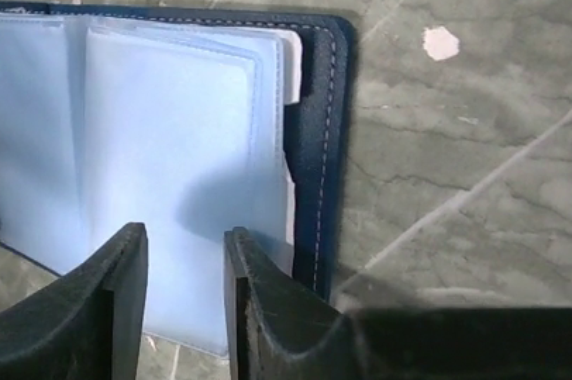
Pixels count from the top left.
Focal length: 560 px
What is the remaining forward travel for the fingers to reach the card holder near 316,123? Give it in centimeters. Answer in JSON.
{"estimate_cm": 1.1}
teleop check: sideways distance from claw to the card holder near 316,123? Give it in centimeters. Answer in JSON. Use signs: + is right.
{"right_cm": 2.9}
